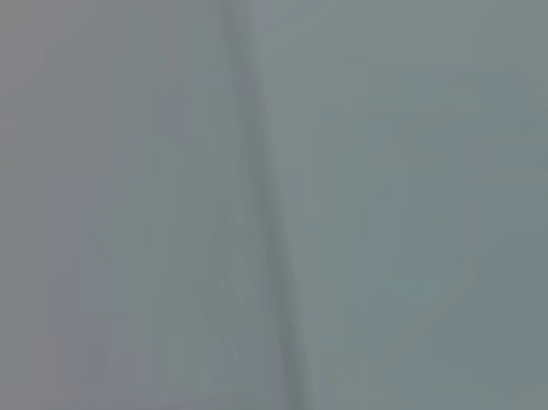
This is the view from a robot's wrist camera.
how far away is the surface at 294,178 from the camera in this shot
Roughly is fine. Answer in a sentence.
The distance between the lens and the surface at 294,178 is 62 cm.
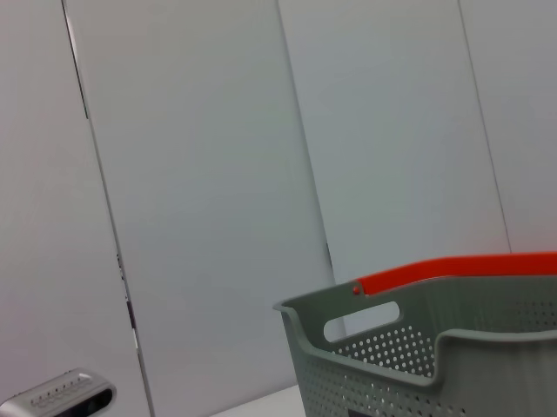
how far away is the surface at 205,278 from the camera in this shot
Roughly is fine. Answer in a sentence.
The distance between the lens and the surface at 205,278 is 89 cm.
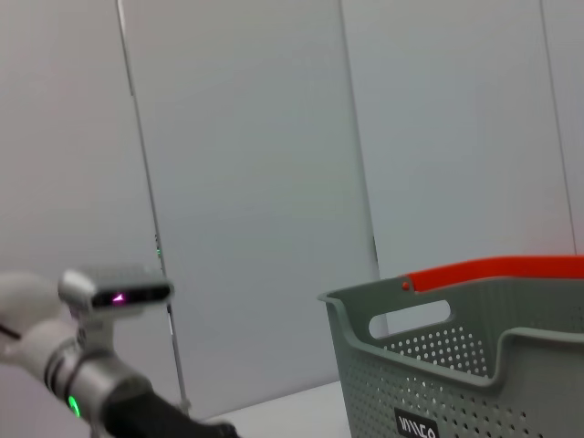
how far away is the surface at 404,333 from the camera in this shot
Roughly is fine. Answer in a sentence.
The distance between the lens and the surface at 404,333 is 64 cm.
